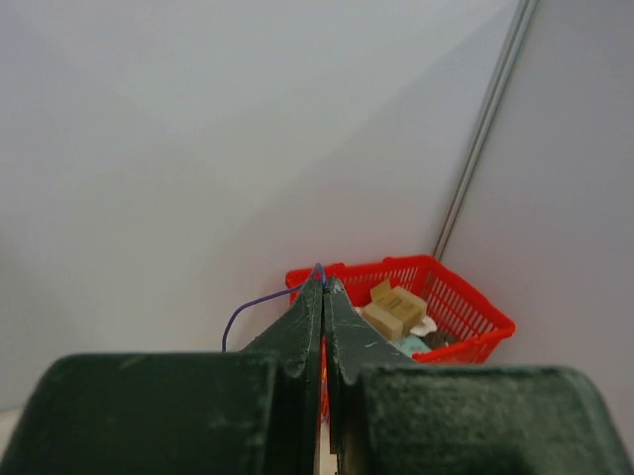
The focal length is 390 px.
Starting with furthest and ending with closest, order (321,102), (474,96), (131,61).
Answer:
1. (474,96)
2. (321,102)
3. (131,61)

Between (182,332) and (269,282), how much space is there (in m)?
0.223

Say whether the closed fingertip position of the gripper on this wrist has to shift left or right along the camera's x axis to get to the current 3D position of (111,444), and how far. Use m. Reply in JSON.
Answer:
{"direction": "left", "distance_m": 0.017}

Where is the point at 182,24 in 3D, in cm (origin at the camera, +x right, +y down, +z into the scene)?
(-20.8, -31.9, 57.2)

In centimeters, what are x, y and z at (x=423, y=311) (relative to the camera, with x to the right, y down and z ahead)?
(26.2, 18.9, 99.9)

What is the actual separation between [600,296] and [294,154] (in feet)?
2.264

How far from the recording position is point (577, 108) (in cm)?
79.8

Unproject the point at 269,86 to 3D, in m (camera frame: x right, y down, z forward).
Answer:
(-0.092, -0.268, 0.682)

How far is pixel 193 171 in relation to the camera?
0.694m

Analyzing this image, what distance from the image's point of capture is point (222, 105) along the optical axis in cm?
65.9

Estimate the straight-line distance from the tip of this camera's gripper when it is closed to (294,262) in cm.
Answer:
77.2

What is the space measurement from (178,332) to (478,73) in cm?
90.9

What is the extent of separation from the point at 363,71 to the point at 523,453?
2.643 feet

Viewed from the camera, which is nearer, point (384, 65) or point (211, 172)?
point (211, 172)

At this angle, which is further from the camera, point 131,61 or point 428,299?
point 428,299

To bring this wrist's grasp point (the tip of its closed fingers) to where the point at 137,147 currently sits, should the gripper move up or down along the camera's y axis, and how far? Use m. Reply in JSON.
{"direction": "up", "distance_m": 0.167}

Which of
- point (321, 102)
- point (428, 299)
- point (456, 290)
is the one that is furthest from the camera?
point (428, 299)

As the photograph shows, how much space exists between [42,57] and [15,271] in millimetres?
346

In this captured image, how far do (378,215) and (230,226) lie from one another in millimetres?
379

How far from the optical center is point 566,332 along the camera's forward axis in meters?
0.851

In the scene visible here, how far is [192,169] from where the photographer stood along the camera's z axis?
0.690 meters

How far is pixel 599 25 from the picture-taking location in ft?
2.467

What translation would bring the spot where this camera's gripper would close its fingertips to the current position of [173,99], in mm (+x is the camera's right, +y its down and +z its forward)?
(-239, -242, 469)

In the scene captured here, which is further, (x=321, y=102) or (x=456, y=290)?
(x=456, y=290)

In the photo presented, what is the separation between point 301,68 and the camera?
69.3 centimetres

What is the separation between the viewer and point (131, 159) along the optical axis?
0.634 m

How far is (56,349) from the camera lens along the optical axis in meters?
0.737
